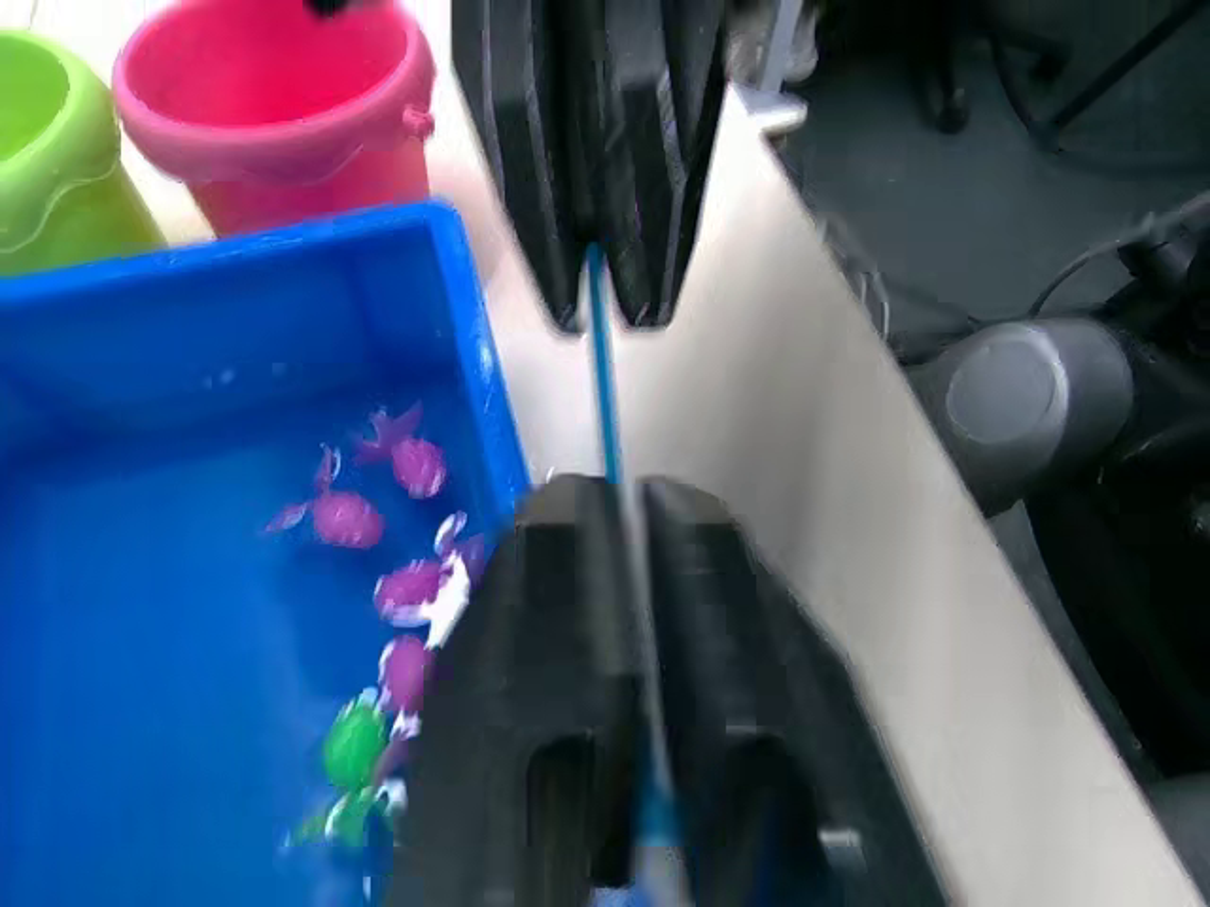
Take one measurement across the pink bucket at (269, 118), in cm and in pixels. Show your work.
Actual size ≈ 9.7 cm
Edges: (121, 118), (430, 118)
Size in the image = 430 − 121 = 309 px
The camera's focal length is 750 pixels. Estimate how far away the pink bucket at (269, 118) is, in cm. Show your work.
Distance = focal length × actual size / size in the image = 750 × 9.7 / 309 = 23.5 cm
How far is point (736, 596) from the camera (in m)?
0.068
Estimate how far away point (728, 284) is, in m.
0.342
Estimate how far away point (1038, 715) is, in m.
0.230
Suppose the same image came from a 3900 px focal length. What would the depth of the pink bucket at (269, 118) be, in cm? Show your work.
Distance = focal length × actual size / size in the image = 3900 × 9.7 / 309 = 122.4 cm
